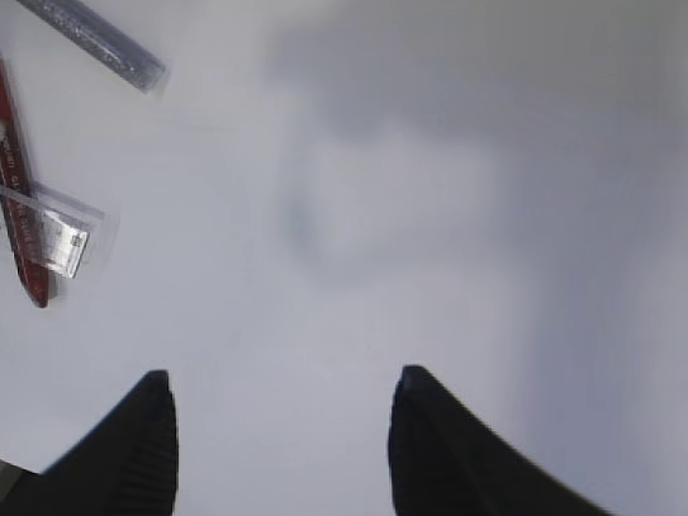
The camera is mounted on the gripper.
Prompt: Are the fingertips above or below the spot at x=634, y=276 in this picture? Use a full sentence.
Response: The fingertips appear below the spot at x=634, y=276 in the picture.

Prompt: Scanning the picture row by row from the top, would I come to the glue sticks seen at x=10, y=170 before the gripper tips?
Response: Yes.

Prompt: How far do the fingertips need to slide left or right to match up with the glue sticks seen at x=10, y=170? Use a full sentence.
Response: Centering the tool tip on the glue sticks seen at x=10, y=170 calls for a sideways translation of 13.2 cm left.

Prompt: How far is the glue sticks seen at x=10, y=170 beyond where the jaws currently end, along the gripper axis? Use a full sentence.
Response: The glue sticks seen at x=10, y=170 lies ahead of the gripper tips, along the gripper axis, by 21.0 cm.

